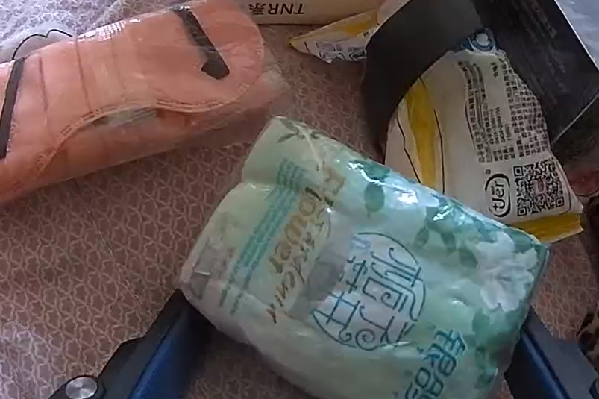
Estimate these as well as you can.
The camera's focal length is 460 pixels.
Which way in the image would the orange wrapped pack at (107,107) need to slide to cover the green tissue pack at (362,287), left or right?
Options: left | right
right
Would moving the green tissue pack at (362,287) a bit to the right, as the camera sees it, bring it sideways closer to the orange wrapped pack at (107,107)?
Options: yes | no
no
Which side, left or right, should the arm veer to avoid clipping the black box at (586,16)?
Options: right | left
left
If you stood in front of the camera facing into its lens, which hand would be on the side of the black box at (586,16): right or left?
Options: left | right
left
